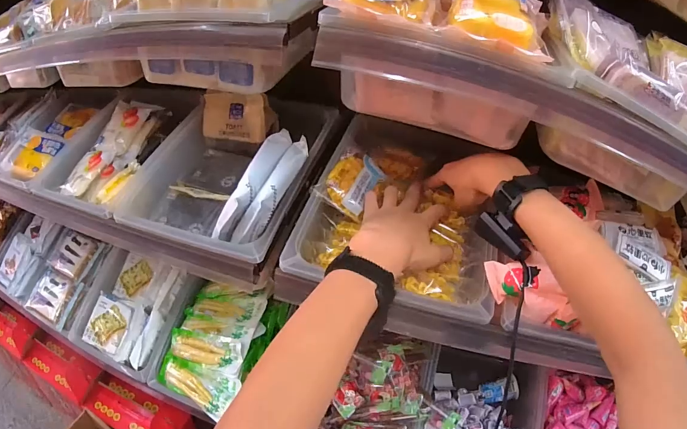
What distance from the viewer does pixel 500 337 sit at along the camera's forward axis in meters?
0.365

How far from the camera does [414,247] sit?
38.6 centimetres

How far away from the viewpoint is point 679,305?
326mm

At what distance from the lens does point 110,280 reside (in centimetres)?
75.3

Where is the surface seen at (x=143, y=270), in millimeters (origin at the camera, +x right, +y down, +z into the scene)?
(-474, 115, 777)

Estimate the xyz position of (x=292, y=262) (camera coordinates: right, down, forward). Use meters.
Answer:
(-0.057, 0.053, 0.409)

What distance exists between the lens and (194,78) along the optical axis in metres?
0.413

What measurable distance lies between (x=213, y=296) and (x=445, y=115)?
1.911 ft

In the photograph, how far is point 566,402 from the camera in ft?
1.851

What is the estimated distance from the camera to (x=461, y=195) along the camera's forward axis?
44.6 cm

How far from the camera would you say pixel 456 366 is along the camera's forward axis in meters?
0.720

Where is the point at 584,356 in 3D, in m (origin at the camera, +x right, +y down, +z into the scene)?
(0.283, 0.161, 0.344)

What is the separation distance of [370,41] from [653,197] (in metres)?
0.371

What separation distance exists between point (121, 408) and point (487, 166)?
948 mm

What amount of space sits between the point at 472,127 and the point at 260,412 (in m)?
0.333

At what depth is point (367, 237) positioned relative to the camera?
0.356 meters
